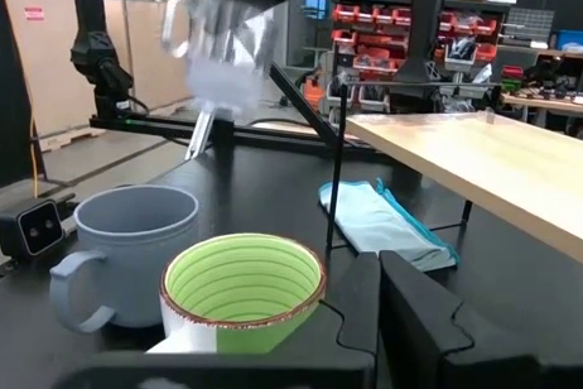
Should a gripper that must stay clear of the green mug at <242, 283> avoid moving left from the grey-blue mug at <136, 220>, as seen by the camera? No
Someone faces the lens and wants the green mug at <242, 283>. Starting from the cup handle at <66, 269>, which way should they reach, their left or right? Left
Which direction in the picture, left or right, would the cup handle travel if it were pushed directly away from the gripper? Left
